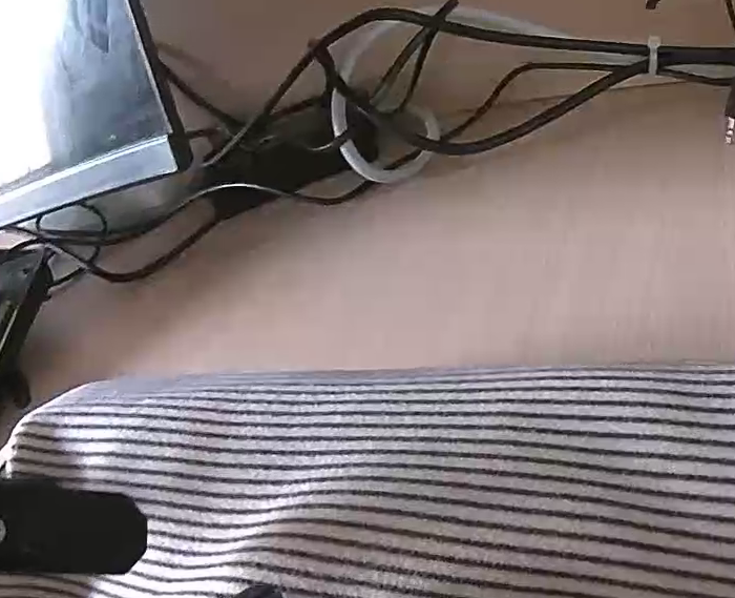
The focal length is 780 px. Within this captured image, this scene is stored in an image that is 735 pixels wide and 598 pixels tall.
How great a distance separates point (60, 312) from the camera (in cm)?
49.6

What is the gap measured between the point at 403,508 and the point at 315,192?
32.8 cm

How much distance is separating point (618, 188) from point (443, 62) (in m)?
0.17

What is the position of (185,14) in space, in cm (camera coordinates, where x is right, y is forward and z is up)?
(-13.8, 53.6, 20.5)

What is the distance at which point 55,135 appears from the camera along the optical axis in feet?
1.11

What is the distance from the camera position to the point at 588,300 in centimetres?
28.8

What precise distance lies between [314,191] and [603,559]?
362mm

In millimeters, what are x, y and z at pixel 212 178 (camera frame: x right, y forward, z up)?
(-100, 496, 78)

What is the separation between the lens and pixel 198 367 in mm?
363

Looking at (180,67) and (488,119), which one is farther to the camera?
(180,67)

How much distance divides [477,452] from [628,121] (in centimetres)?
29.4

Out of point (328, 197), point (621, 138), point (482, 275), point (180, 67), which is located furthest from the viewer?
point (180, 67)

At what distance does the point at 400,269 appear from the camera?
14.22 inches

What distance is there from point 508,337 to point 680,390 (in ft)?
0.45

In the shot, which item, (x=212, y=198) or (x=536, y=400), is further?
(x=212, y=198)

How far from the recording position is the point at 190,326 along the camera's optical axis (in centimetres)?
39.9

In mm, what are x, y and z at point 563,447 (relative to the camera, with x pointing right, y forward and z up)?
(39, 155, -30)

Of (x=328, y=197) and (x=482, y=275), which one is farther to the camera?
(x=328, y=197)

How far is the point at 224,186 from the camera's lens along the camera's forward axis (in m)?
0.48

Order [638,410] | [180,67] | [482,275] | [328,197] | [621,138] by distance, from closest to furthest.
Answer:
[638,410] < [482,275] < [621,138] < [328,197] < [180,67]

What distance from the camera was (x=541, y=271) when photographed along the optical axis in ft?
1.04

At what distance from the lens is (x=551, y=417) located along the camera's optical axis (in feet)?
0.53

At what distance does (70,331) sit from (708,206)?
0.36m
